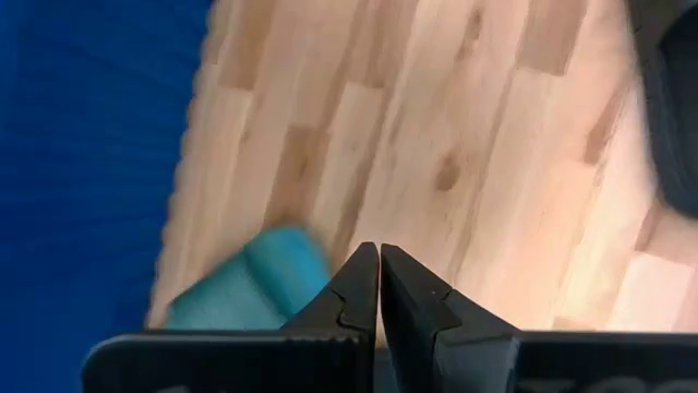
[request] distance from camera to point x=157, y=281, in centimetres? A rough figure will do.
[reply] Roughly 36 centimetres.
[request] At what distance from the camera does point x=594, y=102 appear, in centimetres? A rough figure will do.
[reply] Its depth is about 29 centimetres.
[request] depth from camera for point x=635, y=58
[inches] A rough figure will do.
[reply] The camera is 11 inches from point x=635, y=58.
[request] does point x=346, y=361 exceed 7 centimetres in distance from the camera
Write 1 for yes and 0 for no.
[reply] 0
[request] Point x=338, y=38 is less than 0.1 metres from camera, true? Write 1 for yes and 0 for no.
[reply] 0
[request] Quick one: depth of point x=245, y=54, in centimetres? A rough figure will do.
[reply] 34 centimetres or so.
